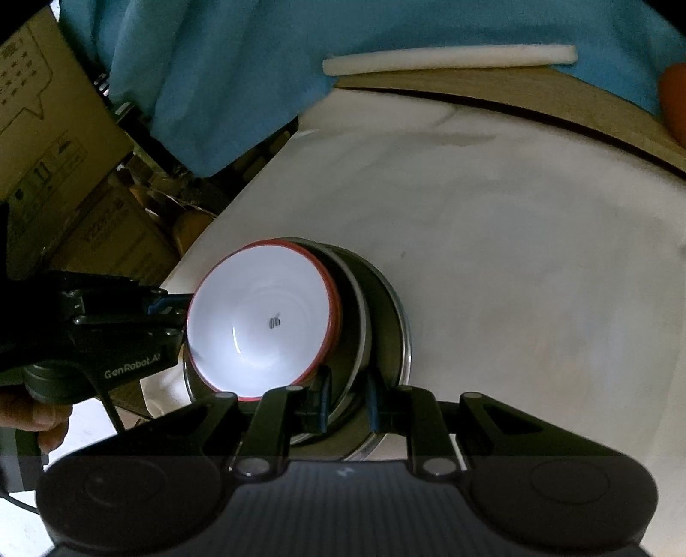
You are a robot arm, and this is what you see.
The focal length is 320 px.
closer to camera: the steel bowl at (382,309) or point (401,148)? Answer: the steel bowl at (382,309)
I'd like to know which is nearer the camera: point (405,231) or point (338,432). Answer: point (338,432)
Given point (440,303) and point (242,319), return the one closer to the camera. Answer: point (242,319)
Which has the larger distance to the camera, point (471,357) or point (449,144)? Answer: point (449,144)
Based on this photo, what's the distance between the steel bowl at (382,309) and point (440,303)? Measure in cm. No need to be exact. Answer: approx. 6 centimeters
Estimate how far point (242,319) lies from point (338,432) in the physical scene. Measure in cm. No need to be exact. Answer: approx. 8 centimeters
